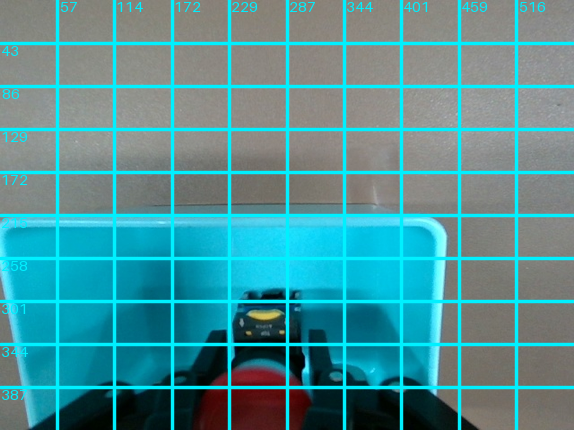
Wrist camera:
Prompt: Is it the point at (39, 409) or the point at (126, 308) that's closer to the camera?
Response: The point at (39, 409)

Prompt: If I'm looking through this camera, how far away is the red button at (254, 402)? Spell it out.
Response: Ten centimetres

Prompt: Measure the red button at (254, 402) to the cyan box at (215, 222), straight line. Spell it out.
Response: Six centimetres

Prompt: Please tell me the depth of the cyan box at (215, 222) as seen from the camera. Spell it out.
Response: Twelve centimetres

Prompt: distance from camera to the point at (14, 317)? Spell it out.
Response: Twelve centimetres

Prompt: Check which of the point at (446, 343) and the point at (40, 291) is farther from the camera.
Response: The point at (446, 343)

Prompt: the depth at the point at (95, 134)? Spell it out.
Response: Eighteen centimetres

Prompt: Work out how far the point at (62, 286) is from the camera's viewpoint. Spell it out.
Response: Thirteen centimetres

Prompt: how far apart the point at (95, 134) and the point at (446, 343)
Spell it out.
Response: Twenty-one centimetres

